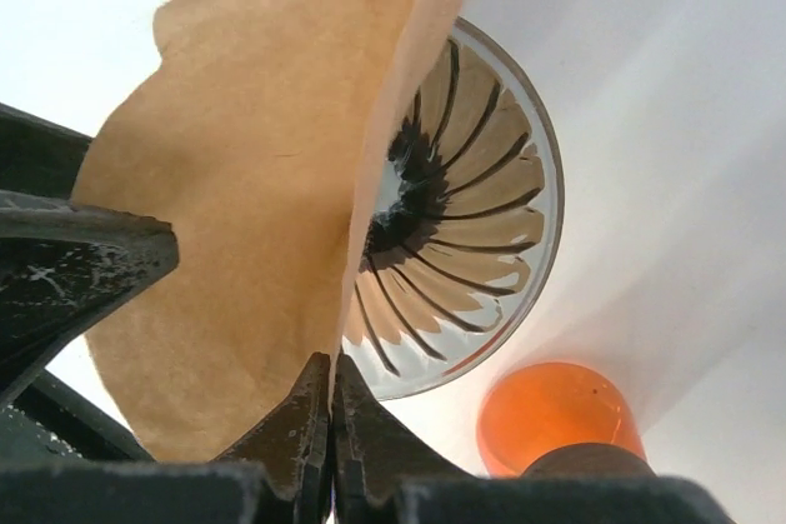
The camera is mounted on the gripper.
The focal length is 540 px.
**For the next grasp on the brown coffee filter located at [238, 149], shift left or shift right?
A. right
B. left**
B.

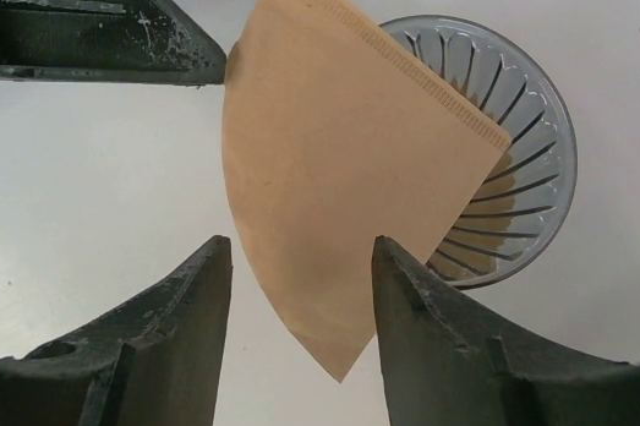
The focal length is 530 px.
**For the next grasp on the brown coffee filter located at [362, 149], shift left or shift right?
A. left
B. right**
B.

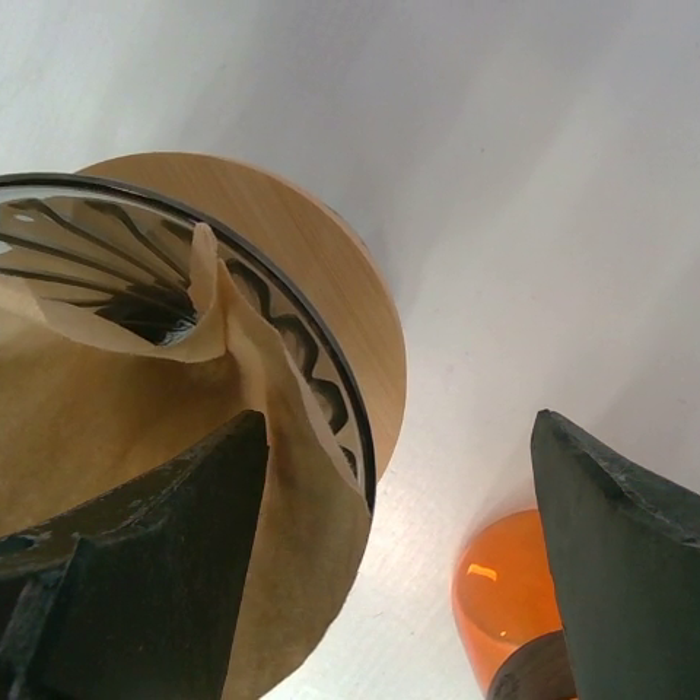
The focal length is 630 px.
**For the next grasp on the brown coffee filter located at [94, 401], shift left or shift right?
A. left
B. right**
A.

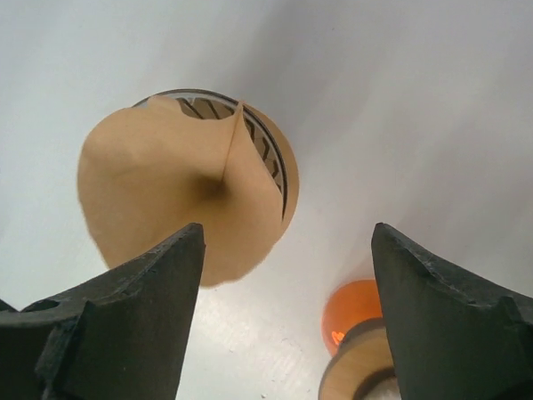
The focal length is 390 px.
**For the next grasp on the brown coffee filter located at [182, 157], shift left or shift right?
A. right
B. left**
B.

